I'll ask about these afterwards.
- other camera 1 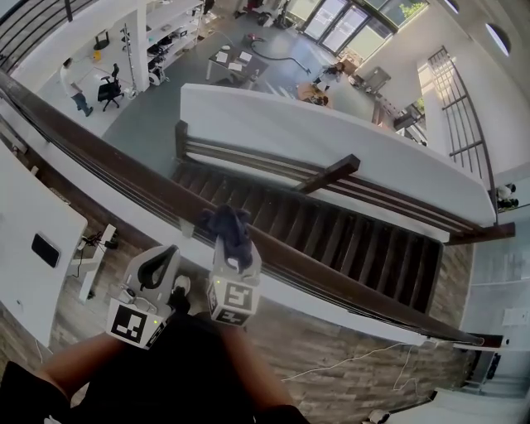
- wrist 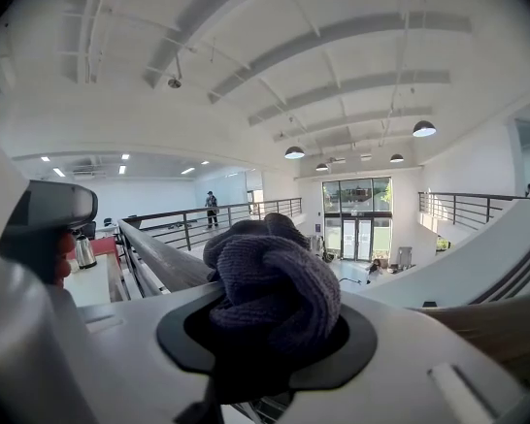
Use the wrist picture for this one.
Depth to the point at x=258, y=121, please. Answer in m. 3.1 m
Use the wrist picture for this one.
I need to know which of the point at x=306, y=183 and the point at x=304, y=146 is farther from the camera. the point at x=306, y=183
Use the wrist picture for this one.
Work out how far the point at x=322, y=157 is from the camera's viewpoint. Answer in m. 4.9 m
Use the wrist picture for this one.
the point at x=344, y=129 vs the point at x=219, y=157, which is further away the point at x=344, y=129
